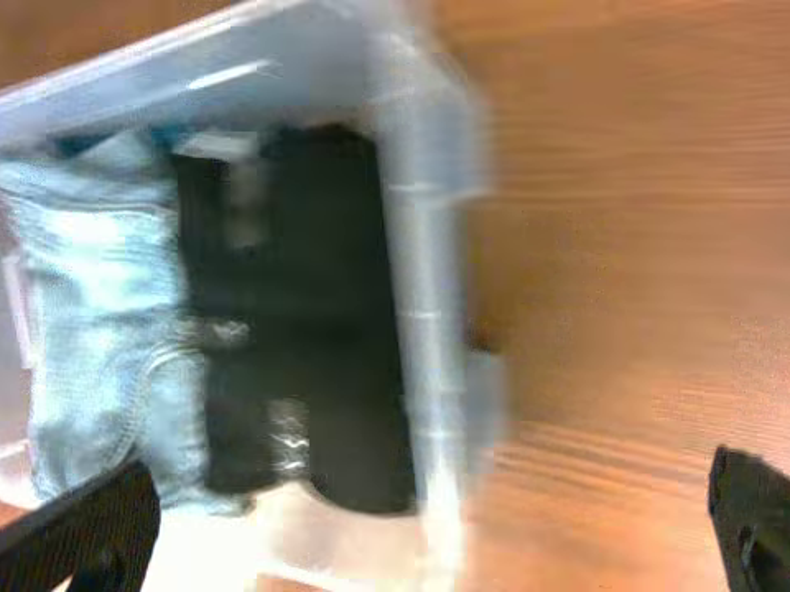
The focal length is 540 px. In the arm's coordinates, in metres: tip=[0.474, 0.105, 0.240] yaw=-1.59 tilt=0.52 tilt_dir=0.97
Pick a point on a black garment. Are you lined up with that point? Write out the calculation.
Black garment: pixel (303, 286)
Where the gripper would land: (594, 296)
Gap right in the picture ~ -0.114 m
Gap up in the picture ~ 0.014 m
Picture right, in the arm's axes = (cos(yaw), sin(yaw)) = (cos(-1.59), sin(-1.59)) = (-0.019, -1.000)
Picture up, in the arm's axes = (-sin(yaw), cos(yaw)) = (1.000, -0.019)
Move = gap right * picture right + gap up * picture up = -0.114 * (-0.019, -1.000) + 0.014 * (1.000, -0.019) = (0.016, 0.114) m
New position = tip + move = (0.474, 0.105) + (0.016, 0.114) = (0.490, 0.219) m
Distance to move = sqrt(0.016**2 + 0.114**2) = 0.115 m
Lined up (within 0.02 m)? 0.115 >= 0.02, so no
